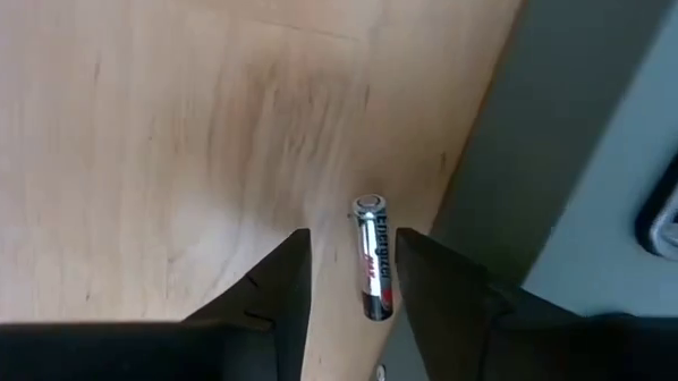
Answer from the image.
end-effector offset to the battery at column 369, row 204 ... 0 cm to the right, 1 cm up, 0 cm forward
